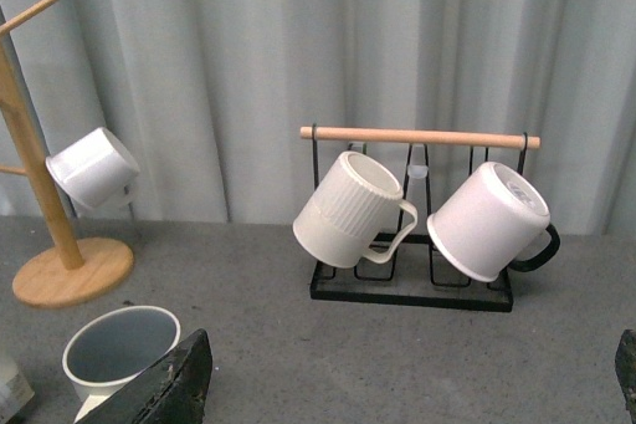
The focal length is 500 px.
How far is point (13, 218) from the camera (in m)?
0.711
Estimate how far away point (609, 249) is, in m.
0.655
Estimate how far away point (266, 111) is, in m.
0.619
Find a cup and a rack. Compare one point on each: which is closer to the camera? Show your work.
Cup: pixel (353, 202), depth ≈ 47.2 cm
Rack: pixel (73, 272), depth ≈ 58.1 cm
Depths: 47.2 < 58.1
Closer to the camera: cup
